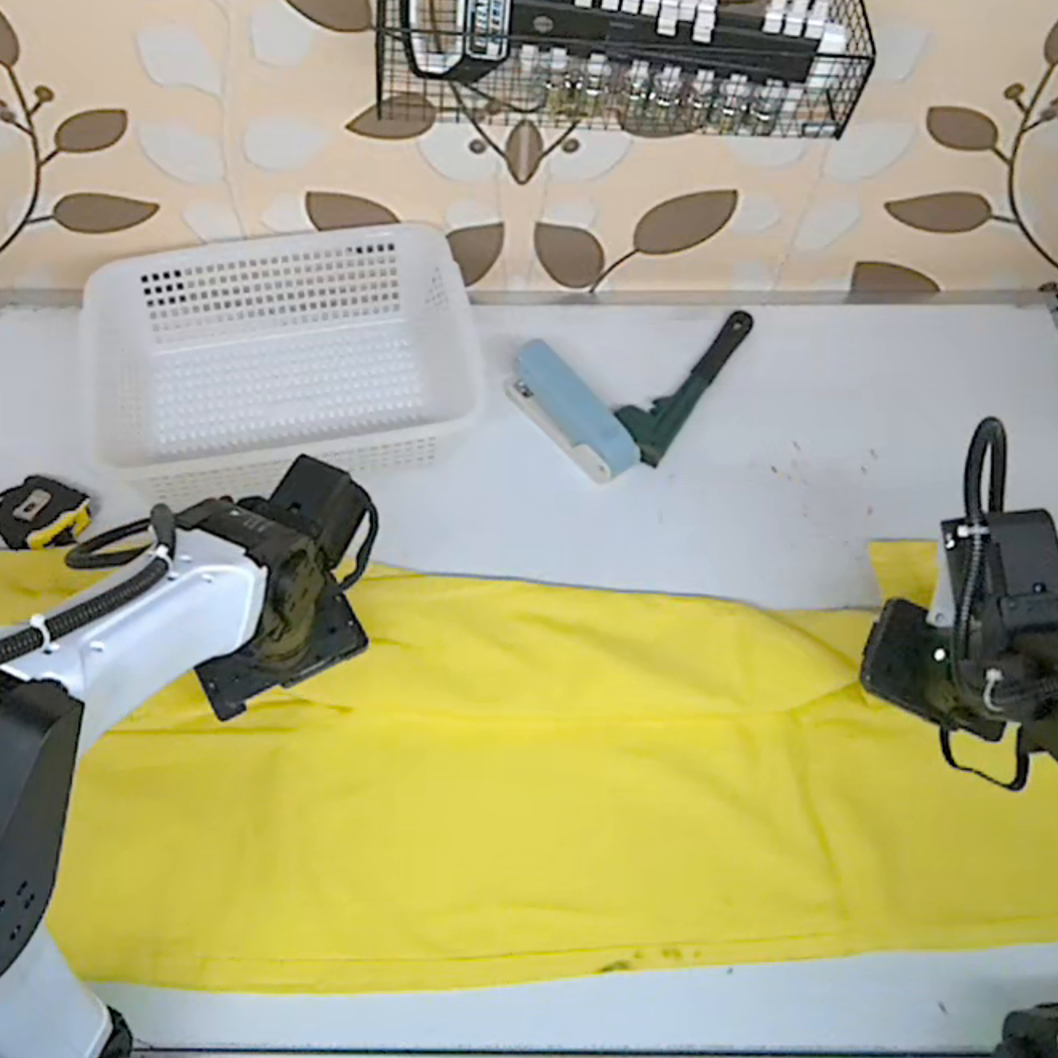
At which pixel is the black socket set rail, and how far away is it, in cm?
(466, 8), 86.6 cm
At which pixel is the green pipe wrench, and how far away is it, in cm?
(657, 424), 110.9 cm
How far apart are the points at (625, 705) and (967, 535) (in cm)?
32.6
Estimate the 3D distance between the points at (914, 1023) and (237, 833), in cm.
49.6
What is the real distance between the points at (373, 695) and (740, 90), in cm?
53.9
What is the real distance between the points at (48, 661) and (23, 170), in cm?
76.1
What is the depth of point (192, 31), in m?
1.025
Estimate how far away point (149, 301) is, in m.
1.140
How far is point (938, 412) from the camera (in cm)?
114.3
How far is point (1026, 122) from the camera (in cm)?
109.6
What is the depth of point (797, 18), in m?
0.834
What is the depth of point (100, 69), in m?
1.059
